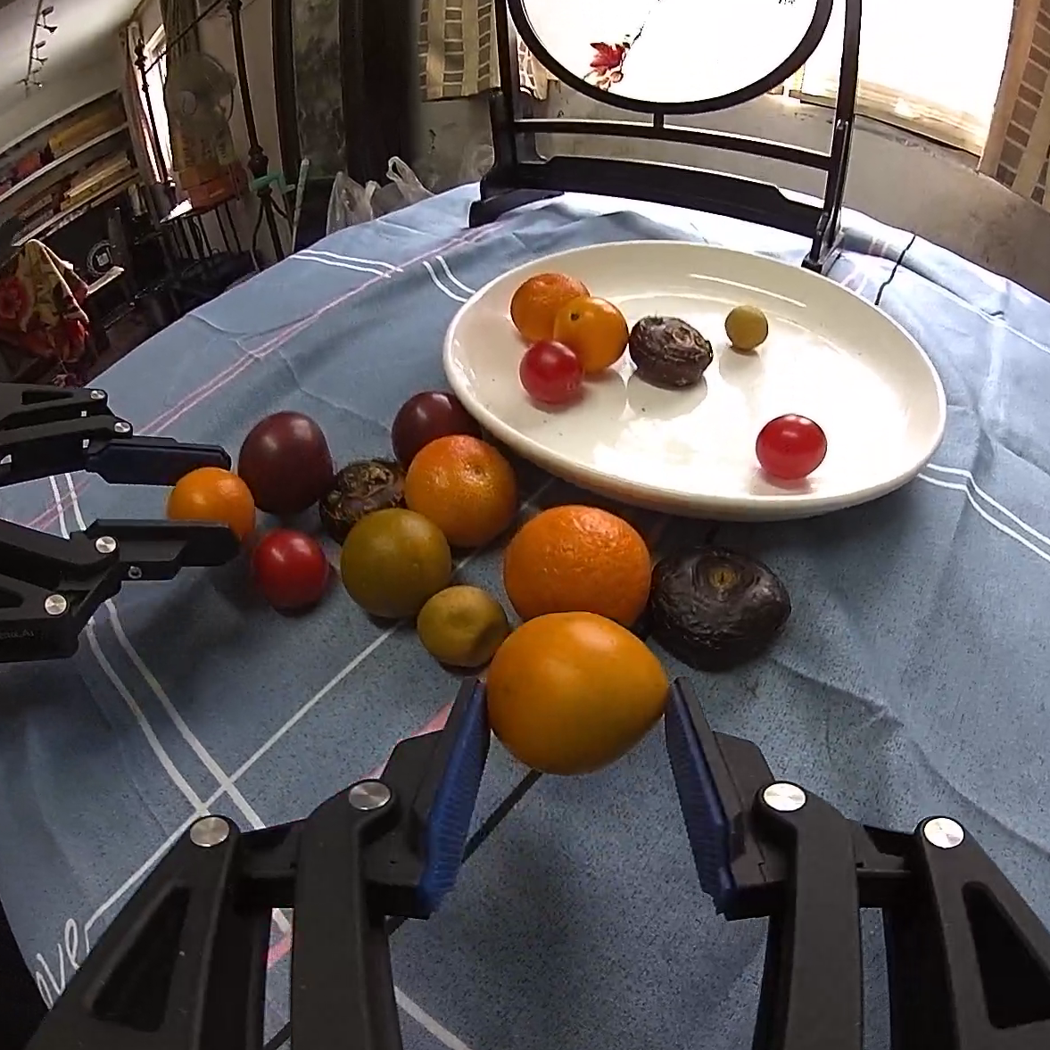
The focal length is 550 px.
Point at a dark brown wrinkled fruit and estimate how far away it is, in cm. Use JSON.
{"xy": [716, 605], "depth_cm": 16.5}
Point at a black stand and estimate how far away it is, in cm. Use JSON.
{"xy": [523, 177], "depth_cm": 49.6}
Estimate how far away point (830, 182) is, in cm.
34.6
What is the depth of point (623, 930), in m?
0.121
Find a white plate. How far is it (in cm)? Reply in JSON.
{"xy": [835, 363], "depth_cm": 28.1}
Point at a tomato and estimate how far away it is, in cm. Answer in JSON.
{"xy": [790, 447], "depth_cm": 20.4}
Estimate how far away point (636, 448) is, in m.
0.234
